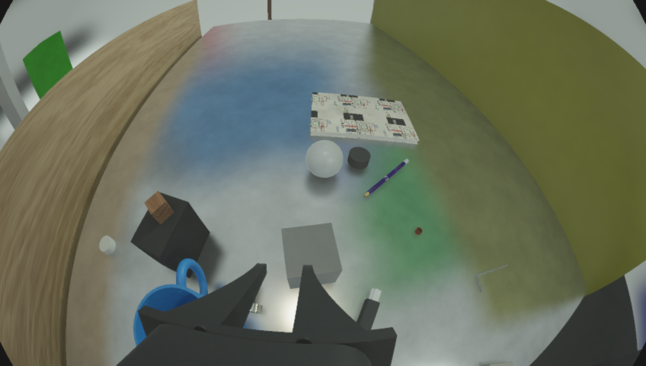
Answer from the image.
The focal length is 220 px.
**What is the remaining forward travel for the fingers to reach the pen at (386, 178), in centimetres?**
Approx. 20.3 centimetres.

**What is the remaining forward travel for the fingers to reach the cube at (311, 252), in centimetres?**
Approx. 7.3 centimetres.

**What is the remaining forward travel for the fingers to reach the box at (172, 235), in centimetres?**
Approx. 5.3 centimetres.

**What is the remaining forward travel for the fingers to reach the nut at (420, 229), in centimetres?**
Approx. 15.0 centimetres.

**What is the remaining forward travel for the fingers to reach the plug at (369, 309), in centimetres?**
Approx. 7.3 centimetres.

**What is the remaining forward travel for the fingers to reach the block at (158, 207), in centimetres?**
Approx. 4.4 centimetres.

